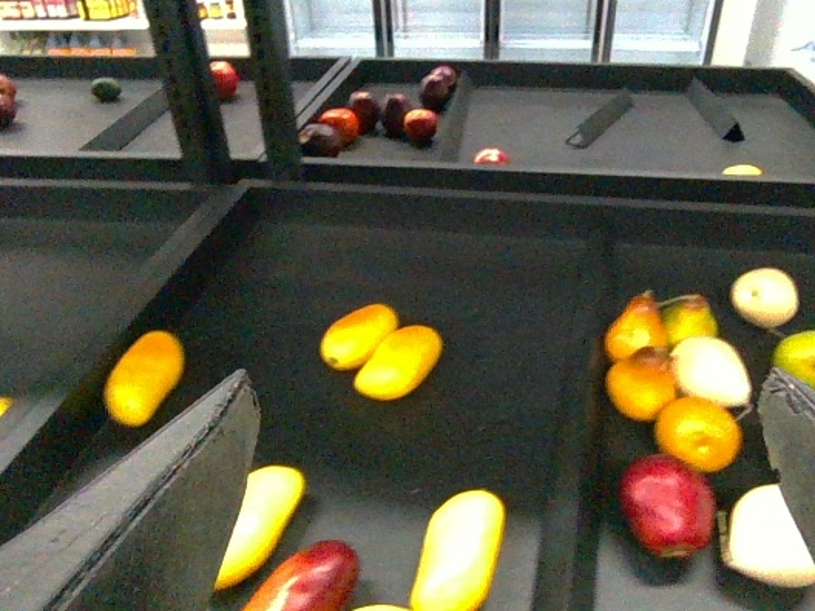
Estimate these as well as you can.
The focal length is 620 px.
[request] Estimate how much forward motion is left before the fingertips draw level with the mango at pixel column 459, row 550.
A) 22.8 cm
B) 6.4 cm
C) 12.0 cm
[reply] A
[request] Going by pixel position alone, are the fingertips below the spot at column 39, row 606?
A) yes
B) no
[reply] B
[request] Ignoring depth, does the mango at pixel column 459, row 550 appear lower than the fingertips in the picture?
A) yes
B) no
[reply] A
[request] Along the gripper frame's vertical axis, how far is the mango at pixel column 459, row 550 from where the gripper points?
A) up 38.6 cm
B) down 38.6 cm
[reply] B
